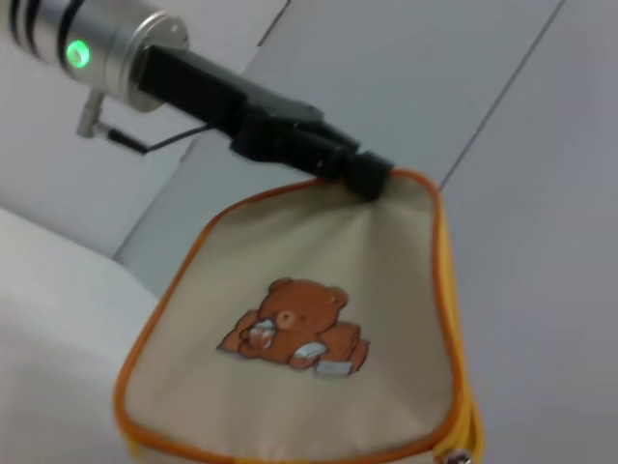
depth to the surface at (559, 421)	55.9 cm.
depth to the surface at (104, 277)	74.2 cm.
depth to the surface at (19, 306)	45.8 cm.
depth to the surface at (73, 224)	84.4 cm.
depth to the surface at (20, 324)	42.8 cm.
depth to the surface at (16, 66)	70.9 cm.
